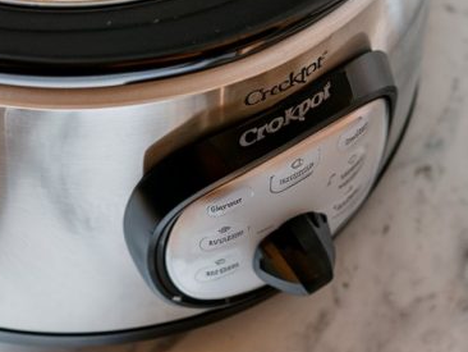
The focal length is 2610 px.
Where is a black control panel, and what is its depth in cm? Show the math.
Pixel: (265, 192)
Edges: (147, 279), (394, 90)
Apparent span = sqrt((394 - 147)^2 + (279 - 90)^2) = 311 px
Physical span: about 13.3 cm
Distance = focal length * physical span / apparent span = 2610 * 13.3 / 311 = 111.6 cm
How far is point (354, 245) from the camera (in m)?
1.255
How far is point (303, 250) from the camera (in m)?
1.139
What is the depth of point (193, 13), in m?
1.040
